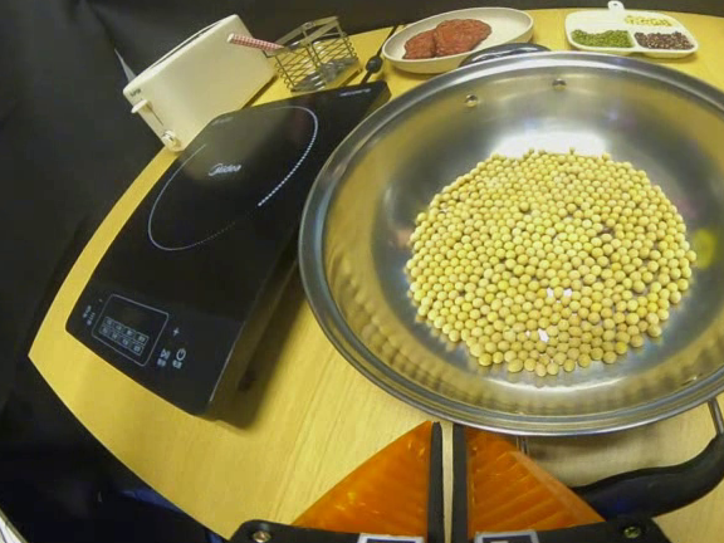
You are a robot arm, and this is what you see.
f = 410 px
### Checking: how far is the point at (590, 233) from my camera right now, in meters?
About 0.209 meters from the camera.

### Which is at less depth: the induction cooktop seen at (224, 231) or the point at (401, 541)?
Should be the point at (401, 541).

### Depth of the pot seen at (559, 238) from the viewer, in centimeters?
Maybe 21.6 centimeters.

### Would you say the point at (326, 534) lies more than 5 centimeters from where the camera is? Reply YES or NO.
YES

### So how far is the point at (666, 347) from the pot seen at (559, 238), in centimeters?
9.7 centimeters or so.

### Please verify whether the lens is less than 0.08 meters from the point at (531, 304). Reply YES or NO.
NO

